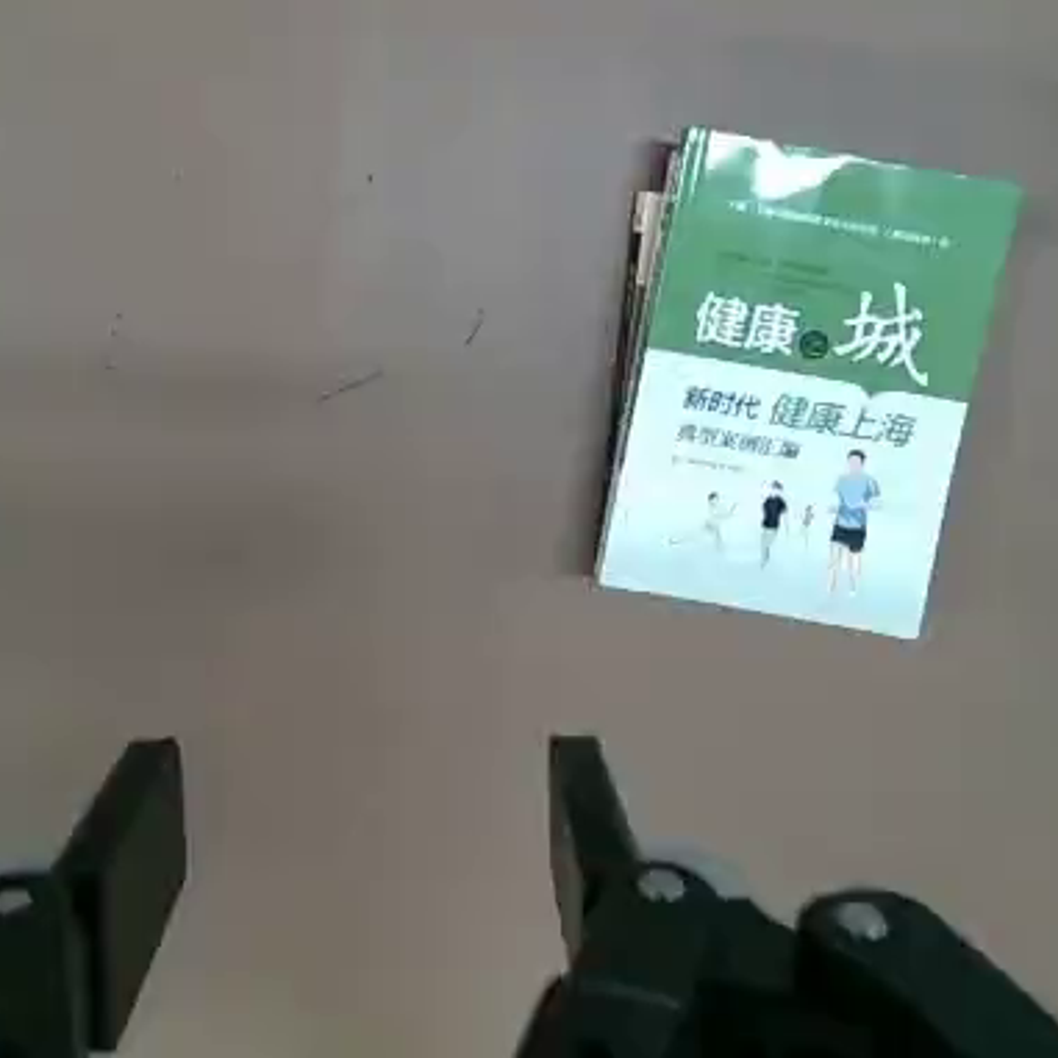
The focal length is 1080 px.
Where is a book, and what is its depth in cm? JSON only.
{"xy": [826, 281], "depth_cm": 54.7}
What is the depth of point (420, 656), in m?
0.610
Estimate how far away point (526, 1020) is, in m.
0.639
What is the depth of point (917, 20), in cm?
56.8
